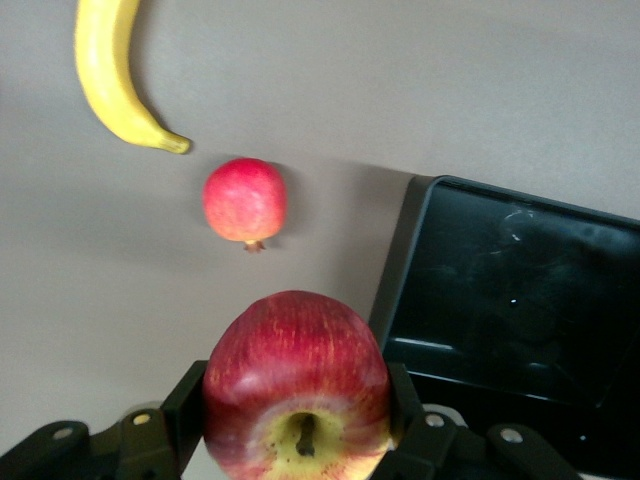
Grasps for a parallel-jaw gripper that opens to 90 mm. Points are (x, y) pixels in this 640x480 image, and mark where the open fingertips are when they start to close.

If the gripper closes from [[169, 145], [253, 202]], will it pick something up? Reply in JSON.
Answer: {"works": false, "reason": "finger_hits_object"}

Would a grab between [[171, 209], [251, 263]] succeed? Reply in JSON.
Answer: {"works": false, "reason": "slips"}

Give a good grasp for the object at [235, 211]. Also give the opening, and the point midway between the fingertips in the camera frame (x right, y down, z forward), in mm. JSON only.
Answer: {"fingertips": [[213, 162], [279, 237]], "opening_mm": 90, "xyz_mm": [-70, -40, 356]}

